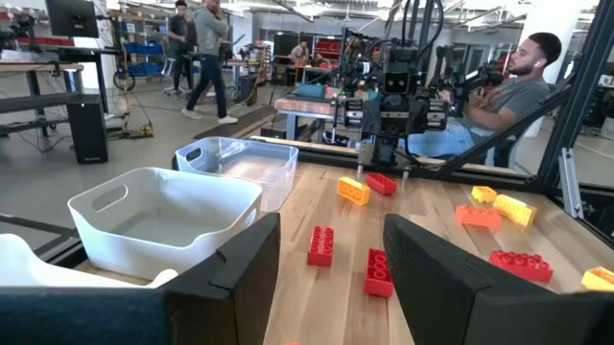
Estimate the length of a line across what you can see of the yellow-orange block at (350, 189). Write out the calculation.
Physical size ≈ 6.9 cm
Endpoints: (337, 184), (369, 198)
Apparent size = √((369 − 337)² + (198 − 184)²) = 35 px
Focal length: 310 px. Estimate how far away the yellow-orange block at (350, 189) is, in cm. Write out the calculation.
Distance = focal length × physical size / apparent size = 310 × 6.9 / 35 = 61.1 cm
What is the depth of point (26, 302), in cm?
3.5
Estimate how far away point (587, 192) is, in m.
0.686
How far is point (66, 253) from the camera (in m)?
0.359
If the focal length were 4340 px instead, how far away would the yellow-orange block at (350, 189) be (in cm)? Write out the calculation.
Distance = focal length × physical size / apparent size = 4340 × 6.9 / 35 = 855.6 cm
